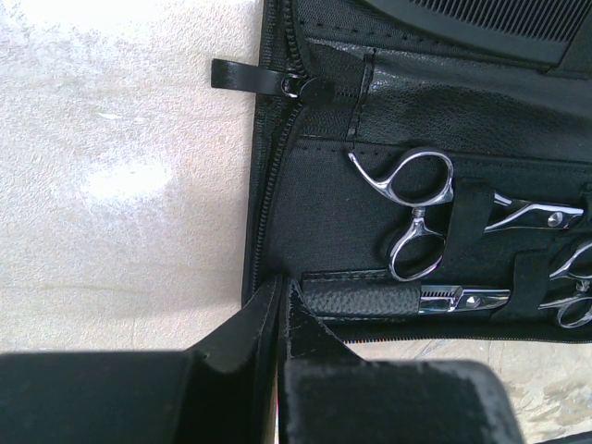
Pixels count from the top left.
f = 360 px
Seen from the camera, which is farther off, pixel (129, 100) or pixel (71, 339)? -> Pixel (71, 339)
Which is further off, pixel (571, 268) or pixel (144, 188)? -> Pixel (571, 268)
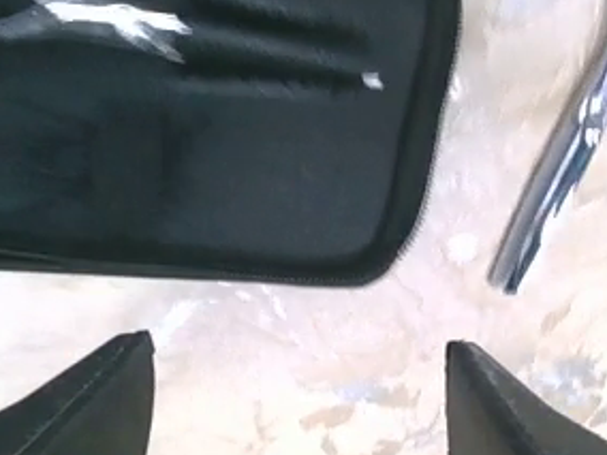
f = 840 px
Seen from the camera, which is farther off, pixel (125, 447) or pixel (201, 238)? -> Pixel (201, 238)
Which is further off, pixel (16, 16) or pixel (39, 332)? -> Pixel (39, 332)
